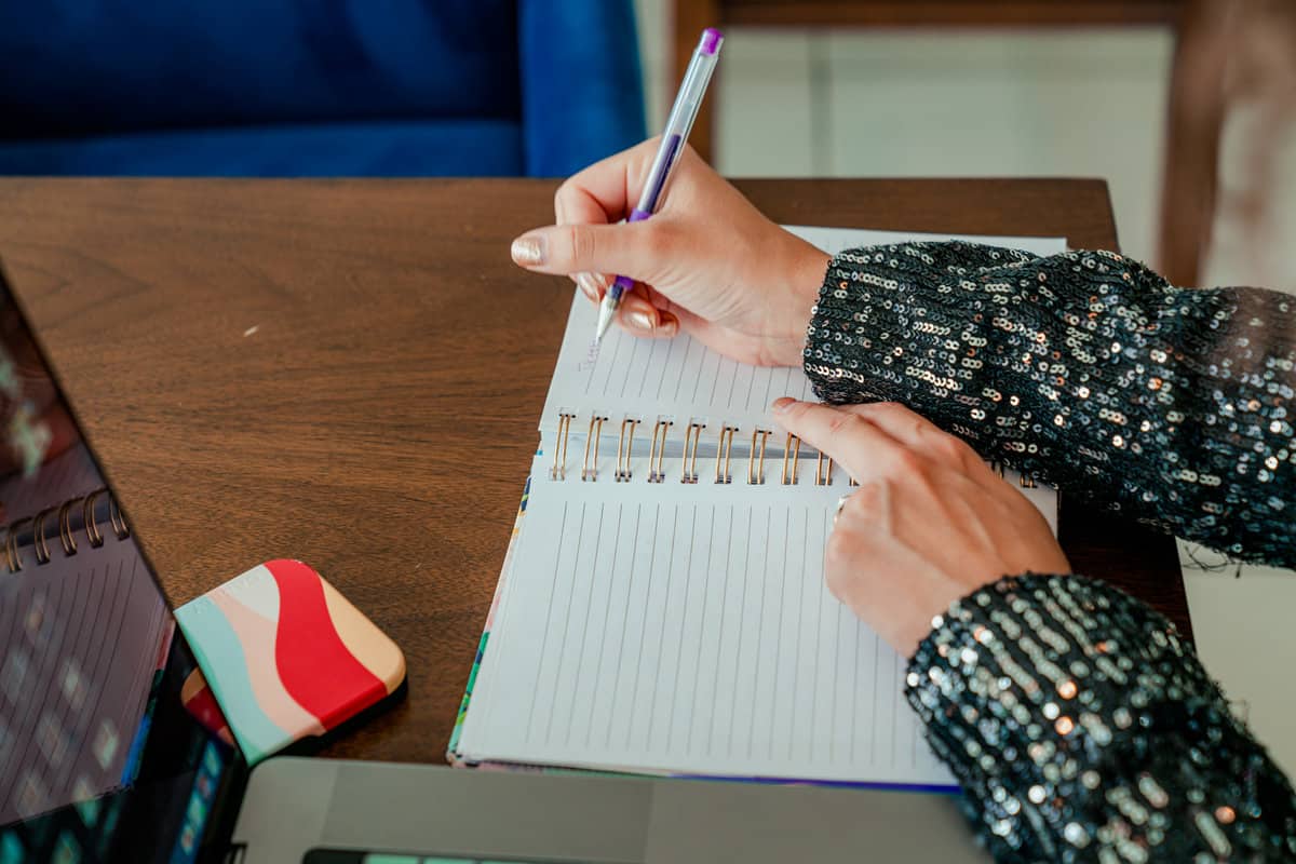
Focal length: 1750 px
The purple and white pen near <666, 154> sits 26 inches from the camera.
